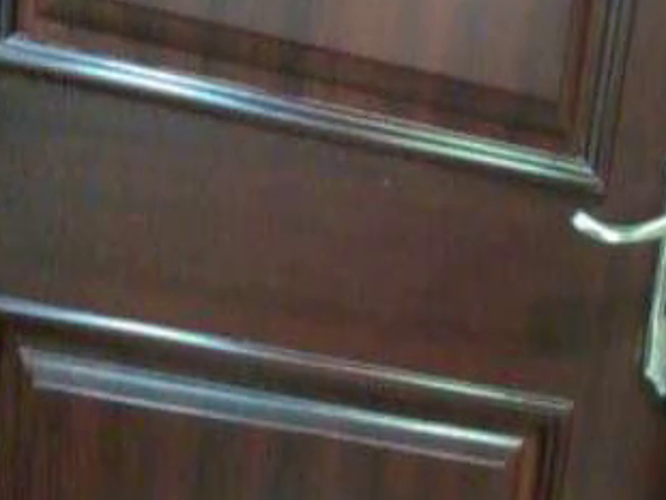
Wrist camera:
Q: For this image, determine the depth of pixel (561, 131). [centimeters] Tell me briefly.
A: Measured from the camera, pixel (561, 131) is 52.0 cm away.
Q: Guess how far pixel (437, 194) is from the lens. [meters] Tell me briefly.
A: The estimated depth of pixel (437, 194) from the camera is 0.527 m.
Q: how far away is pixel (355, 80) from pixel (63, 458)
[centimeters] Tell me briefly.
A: The 3D distance between pixel (63, 458) and pixel (355, 80) comes to 31.1 cm.
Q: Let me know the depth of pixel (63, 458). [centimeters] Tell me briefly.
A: In this image, the depth of pixel (63, 458) is roughly 56.0 cm.
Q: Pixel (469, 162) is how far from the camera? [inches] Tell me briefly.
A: The distance between the lens and pixel (469, 162) is 20.7 in.
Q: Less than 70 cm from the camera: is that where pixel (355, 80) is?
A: Yes
